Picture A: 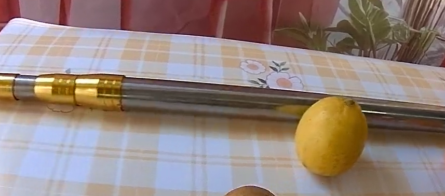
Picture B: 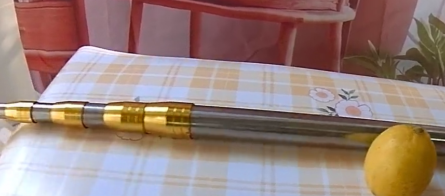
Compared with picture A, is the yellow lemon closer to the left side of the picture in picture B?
no
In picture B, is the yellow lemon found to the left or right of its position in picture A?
right
